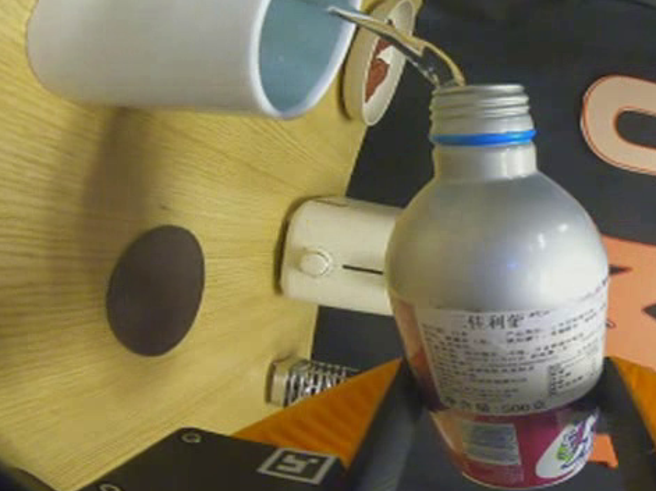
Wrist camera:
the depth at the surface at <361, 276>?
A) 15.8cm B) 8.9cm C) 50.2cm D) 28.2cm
C)
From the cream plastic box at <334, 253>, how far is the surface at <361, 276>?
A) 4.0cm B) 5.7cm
A)
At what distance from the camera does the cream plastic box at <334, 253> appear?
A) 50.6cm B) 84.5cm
A)
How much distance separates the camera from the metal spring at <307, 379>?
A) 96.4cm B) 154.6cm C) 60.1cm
C)
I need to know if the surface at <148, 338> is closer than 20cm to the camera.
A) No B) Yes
A)
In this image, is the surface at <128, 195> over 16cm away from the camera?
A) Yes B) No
A)
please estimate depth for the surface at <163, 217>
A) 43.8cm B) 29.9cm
B)
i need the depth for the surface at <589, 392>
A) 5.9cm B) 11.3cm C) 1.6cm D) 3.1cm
B)
